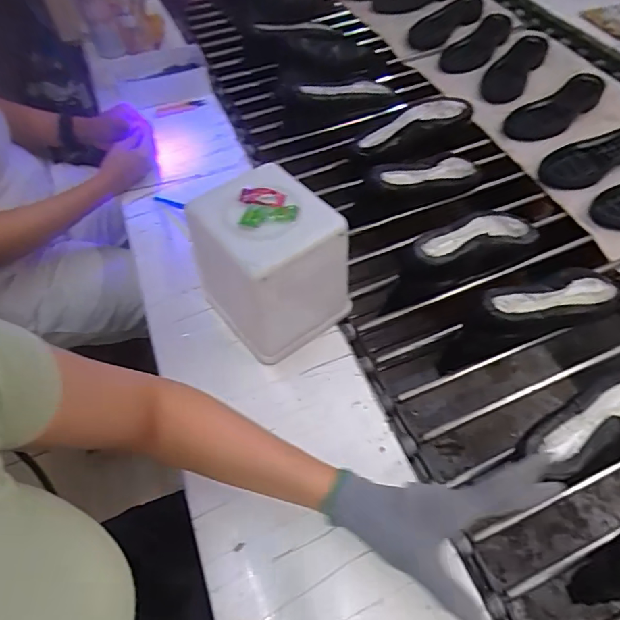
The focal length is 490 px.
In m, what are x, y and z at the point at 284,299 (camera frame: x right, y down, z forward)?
(-0.029, -0.012, 0.550)

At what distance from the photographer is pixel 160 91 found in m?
1.077

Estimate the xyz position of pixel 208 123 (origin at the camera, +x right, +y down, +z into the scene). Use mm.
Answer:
(-206, -377, 986)

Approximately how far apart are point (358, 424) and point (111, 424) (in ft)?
0.873

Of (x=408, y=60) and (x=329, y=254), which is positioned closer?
(x=329, y=254)

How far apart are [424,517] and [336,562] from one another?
0.139 metres

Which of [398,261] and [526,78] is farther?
[526,78]

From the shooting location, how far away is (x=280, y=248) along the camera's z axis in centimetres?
50.5

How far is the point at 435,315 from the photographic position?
0.682m

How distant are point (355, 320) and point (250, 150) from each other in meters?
0.470

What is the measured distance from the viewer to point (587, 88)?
993mm

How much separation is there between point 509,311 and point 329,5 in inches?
48.05

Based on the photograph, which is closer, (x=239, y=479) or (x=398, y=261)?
(x=239, y=479)

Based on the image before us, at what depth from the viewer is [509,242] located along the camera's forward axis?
2.310 ft

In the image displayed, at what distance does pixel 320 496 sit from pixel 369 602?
13.0 centimetres

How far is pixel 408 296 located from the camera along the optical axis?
706mm

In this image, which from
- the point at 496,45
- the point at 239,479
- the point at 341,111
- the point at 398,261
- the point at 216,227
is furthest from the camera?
the point at 496,45

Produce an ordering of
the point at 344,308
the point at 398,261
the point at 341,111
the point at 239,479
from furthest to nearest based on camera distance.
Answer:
the point at 341,111 > the point at 398,261 > the point at 344,308 > the point at 239,479

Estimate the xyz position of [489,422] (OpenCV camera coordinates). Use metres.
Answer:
(0.278, 0.173, 0.750)

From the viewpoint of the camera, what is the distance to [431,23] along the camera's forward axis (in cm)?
124.0

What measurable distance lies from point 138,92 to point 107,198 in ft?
1.240

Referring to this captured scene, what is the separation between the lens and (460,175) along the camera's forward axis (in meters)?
0.799

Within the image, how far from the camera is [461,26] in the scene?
4.001 feet
